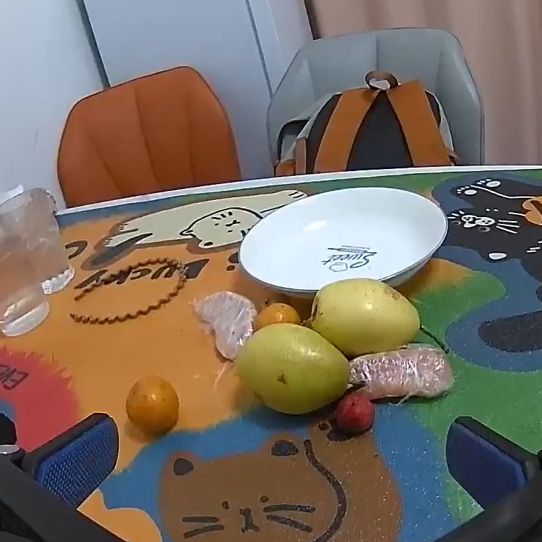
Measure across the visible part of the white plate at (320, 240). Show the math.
Actual size ~ 20.4 cm
Opposite edges: (239, 251), (446, 227)
Size in the image = sqrt((446 - 239)**2 + (251 - 227)**2) = 208 px
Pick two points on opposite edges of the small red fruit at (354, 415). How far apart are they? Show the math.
Actual size ~ 2.9 cm
Opposite edges: (352, 391), (356, 434)
Size in the image = sqrt((356 - 352)**2 + (434 - 391)**2) = 43 px
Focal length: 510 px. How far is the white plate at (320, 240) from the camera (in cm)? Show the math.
Depth = focal length * actual size / size in the image = 510 * 20.4 / 208 = 50.0 cm
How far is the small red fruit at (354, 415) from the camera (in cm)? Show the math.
Depth = focal length * actual size / size in the image = 510 * 2.9 / 43 = 34.4 cm
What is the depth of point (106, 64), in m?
1.327
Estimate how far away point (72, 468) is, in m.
0.104
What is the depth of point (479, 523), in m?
0.066
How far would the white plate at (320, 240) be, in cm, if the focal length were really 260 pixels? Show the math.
Depth = focal length * actual size / size in the image = 260 * 20.4 / 208 = 25.5 cm
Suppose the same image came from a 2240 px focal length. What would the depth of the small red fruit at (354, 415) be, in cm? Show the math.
Depth = focal length * actual size / size in the image = 2240 * 2.9 / 43 = 151.1 cm
